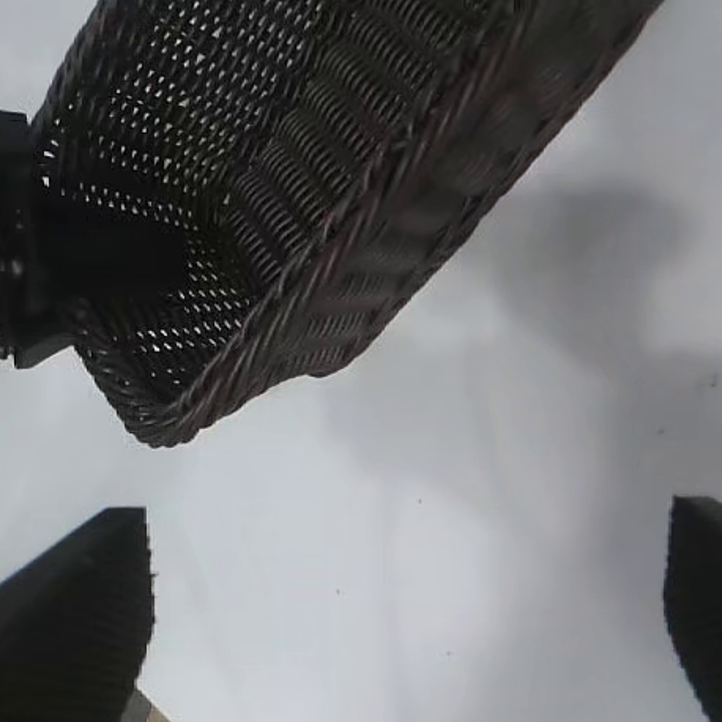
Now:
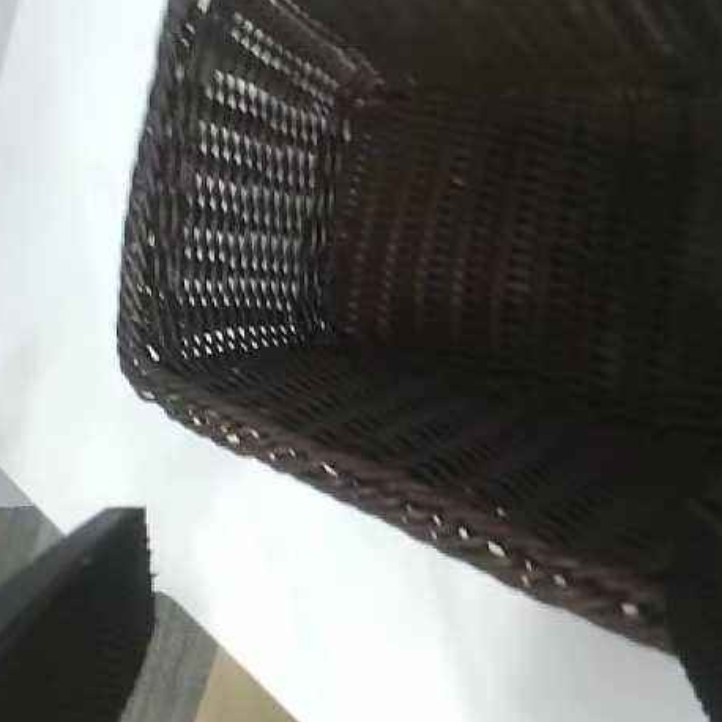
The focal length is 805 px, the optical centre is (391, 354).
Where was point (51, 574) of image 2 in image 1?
on the gripper
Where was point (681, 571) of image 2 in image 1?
on the gripper
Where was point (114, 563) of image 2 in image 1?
on the gripper
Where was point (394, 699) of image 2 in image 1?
out of view
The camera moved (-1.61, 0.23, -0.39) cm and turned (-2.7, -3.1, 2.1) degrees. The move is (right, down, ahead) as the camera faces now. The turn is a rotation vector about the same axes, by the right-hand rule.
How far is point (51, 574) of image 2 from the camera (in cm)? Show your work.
Match in image 1: it moves with the camera, so can't triangulate
Estimated depth: about 9.7 cm
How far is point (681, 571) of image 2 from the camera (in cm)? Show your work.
Match in image 1: it moves with the camera, so can't triangulate
Estimated depth: about 11.4 cm
